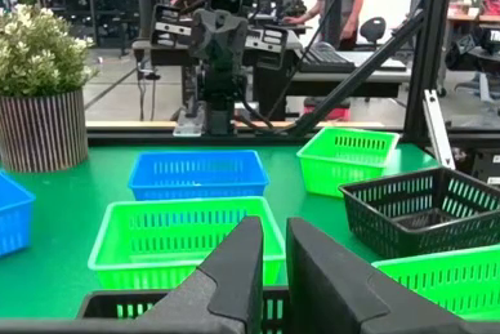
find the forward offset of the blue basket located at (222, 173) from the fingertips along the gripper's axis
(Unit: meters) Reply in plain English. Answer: Projected onto the approach axis, the distance from the fingertips to the blue basket located at (222, 173) comes to 0.420 meters.
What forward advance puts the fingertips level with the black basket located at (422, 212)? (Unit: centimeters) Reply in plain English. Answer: The forward offset of the black basket located at (422, 212) from the gripper's fingertips along the gripper's axis is 35.6 centimeters.
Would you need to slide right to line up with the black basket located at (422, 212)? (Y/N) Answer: Y
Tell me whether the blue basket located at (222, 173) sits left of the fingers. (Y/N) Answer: Y
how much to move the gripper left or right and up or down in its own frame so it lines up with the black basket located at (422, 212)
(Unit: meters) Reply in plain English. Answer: The alignment correction needed for the black basket located at (422, 212) in the tool frame is 0.213 meters to the right and 0.164 meters down.
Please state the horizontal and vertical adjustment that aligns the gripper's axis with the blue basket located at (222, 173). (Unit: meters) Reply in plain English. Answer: To line the gripper up with the blue basket located at (222, 173) in its own frame, it should move 0.029 meters to the left and 0.138 meters down.
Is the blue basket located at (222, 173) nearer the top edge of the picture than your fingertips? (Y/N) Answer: Y.
